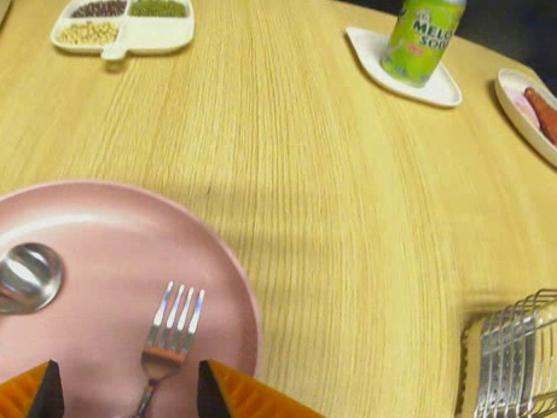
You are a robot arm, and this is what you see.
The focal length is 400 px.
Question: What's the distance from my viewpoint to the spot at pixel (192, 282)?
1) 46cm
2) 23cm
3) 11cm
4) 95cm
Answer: 2)

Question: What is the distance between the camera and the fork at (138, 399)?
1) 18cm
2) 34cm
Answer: 1)

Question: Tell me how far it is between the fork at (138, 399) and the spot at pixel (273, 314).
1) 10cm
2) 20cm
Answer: 1)

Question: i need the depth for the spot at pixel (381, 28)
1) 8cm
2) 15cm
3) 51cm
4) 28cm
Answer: 3)

